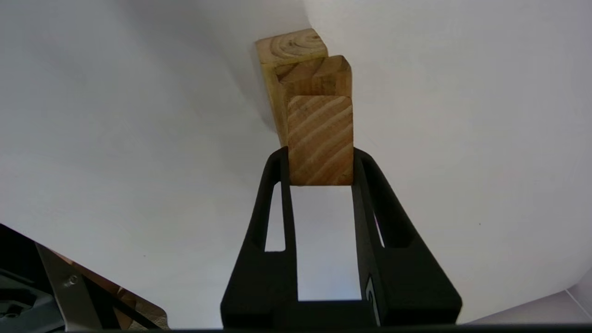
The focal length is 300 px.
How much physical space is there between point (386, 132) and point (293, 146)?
11.2cm

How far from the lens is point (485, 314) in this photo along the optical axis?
0.56 metres

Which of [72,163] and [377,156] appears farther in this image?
[377,156]

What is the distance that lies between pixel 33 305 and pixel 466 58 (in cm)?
40.8

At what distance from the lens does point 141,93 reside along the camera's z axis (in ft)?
0.49

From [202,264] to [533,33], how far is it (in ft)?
0.94

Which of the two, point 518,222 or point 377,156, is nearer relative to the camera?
point 377,156

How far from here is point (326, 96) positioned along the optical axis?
0.11 meters

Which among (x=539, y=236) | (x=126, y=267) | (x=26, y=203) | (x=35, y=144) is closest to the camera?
(x=35, y=144)

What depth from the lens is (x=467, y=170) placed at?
25.1cm

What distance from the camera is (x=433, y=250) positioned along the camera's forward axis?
1.093ft

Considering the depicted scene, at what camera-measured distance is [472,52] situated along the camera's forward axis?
17.5cm

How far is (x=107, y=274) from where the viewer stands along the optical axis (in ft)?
0.78

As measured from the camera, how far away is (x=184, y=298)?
0.942 ft

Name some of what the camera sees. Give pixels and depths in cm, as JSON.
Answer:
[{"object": "triangular block", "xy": [320, 139], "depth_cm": 10.9}, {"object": "arched block", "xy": [288, 46], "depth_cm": 13.0}, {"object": "rectangular block", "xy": [314, 77], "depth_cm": 11.2}]

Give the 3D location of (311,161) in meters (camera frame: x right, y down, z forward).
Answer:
(0.004, -0.003, 0.111)

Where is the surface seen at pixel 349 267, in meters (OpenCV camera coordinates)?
(0.052, 0.102, 0.314)
